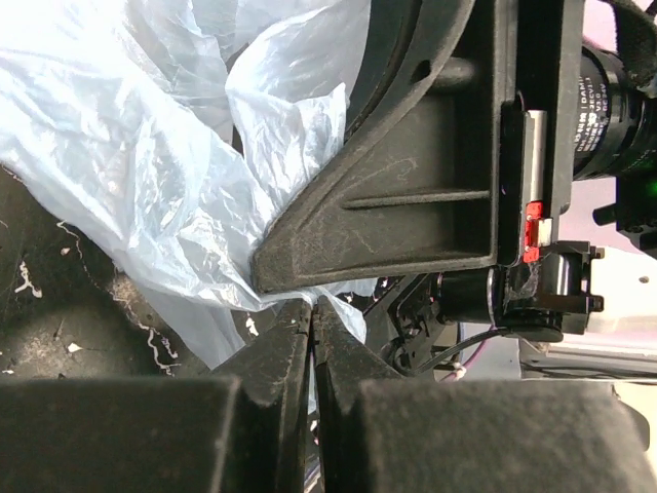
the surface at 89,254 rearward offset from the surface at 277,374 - 0.120 m.
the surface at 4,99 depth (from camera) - 0.105 m.
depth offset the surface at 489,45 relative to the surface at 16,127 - 0.029 m.
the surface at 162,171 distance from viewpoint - 0.119 m.
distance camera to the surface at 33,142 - 0.106 m.
